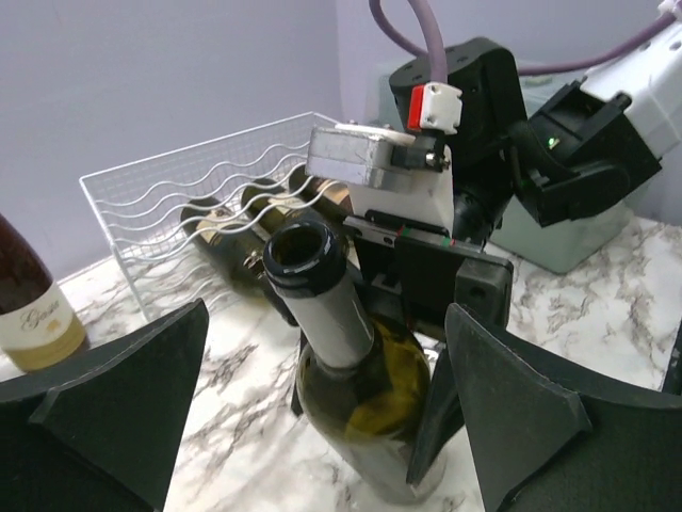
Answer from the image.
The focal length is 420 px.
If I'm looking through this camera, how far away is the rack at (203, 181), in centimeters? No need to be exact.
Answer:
Around 73 centimeters
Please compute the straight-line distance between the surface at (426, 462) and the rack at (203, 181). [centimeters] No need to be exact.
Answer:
Around 64 centimeters
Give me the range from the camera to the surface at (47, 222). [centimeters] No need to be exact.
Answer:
Around 59 centimeters
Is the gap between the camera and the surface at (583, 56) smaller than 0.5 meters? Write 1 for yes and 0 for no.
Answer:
0
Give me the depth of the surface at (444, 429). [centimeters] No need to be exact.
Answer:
Around 22 centimeters
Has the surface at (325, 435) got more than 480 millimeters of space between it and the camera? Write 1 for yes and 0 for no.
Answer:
0
